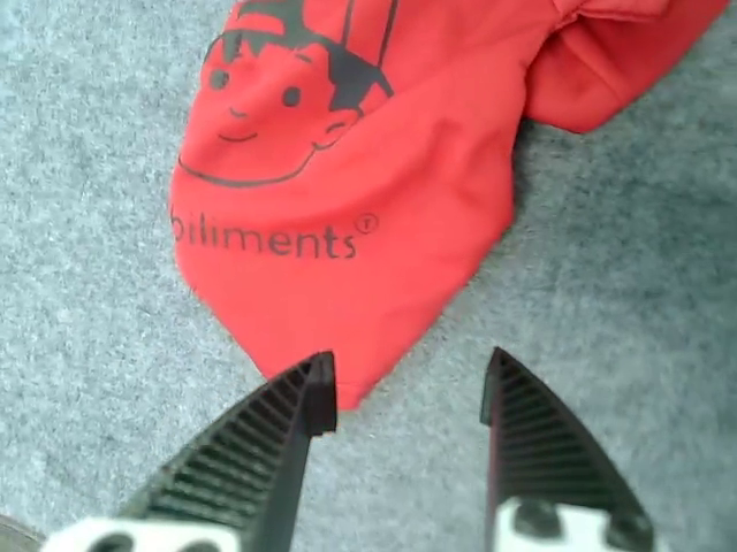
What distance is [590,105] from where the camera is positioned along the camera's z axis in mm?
227

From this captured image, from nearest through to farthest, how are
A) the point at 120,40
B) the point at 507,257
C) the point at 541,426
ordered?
the point at 541,426 → the point at 507,257 → the point at 120,40

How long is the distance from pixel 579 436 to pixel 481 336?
0.536ft

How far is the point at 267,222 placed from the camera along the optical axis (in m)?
0.255

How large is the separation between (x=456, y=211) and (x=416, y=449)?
124 mm

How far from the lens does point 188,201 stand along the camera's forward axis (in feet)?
0.859

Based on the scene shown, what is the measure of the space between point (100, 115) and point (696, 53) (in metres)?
0.313

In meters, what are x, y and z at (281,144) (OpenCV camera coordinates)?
(-0.041, -0.065, 0.254)

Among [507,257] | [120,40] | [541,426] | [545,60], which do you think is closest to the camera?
[541,426]

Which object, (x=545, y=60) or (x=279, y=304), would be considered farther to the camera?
(x=279, y=304)

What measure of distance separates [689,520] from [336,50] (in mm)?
266

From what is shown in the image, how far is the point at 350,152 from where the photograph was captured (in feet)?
0.788

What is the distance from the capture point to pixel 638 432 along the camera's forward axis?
24.2 centimetres

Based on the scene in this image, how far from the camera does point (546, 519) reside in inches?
2.97

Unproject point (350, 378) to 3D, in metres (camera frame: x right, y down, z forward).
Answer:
(-0.008, 0.051, 0.258)

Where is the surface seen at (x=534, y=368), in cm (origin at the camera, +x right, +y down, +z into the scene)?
(8.2, 4.4, 25.3)

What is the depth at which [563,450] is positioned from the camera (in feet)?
0.305

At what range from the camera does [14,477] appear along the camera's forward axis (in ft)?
1.080

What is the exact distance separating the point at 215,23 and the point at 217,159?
8.9 centimetres

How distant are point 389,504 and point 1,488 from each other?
25.4 cm

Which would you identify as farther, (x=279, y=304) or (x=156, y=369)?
(x=156, y=369)

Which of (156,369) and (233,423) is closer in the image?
(233,423)

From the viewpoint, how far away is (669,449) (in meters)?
0.239
